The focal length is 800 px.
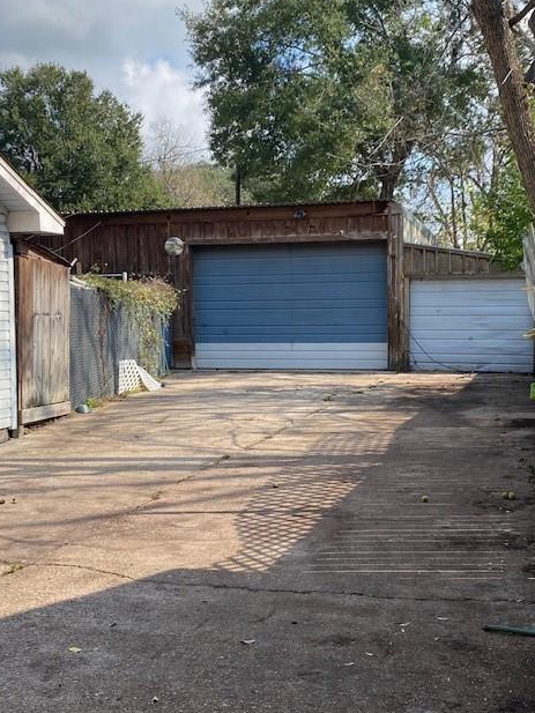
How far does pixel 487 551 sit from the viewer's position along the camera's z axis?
16.6 feet

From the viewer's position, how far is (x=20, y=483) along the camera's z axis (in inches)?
291

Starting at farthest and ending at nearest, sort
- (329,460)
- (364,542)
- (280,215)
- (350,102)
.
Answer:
(350,102)
(280,215)
(329,460)
(364,542)

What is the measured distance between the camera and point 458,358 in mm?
17300

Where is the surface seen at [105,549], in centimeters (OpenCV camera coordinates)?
(-108, 129, 537)

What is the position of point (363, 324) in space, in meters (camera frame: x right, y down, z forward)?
(2.13, -0.72, 17.78)

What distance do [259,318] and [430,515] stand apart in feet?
41.7

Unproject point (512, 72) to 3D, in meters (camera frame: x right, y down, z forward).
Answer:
(1.97, -2.28, 6.44)

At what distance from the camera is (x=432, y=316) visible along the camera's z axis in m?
17.4

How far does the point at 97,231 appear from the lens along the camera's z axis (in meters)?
19.1

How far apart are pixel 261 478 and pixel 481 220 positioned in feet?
42.2

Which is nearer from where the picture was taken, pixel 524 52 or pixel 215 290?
pixel 524 52

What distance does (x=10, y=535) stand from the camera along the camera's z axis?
18.8ft

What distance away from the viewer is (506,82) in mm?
6458

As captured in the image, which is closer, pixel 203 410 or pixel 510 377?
pixel 203 410

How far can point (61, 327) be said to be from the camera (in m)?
11.1

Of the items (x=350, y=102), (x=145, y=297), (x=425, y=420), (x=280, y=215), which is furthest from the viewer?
(x=350, y=102)

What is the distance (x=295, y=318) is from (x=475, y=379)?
4.41 meters

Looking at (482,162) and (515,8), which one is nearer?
(515,8)

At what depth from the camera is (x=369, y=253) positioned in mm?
17715

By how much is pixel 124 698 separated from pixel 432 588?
6.30ft

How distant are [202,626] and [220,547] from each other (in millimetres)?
1373

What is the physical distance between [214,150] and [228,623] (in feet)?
82.1
